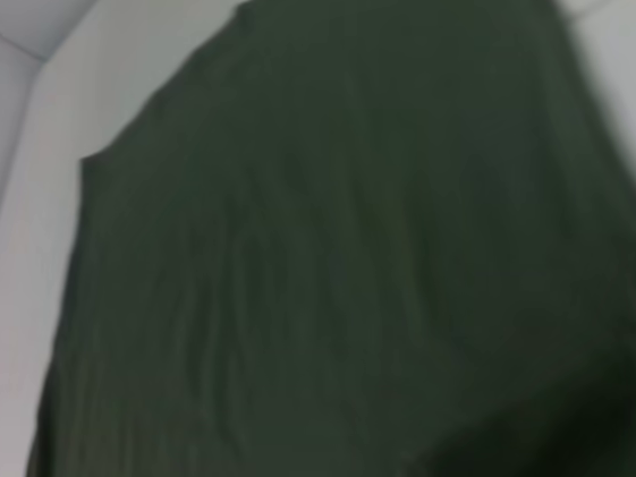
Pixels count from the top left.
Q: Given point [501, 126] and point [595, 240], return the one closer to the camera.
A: The closer one is point [595, 240].
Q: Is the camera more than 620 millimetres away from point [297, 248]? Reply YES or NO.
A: NO.
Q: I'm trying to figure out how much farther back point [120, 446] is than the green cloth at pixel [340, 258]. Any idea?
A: 105 millimetres more distance.
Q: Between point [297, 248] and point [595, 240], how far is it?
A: Somewhere around 190 millimetres.
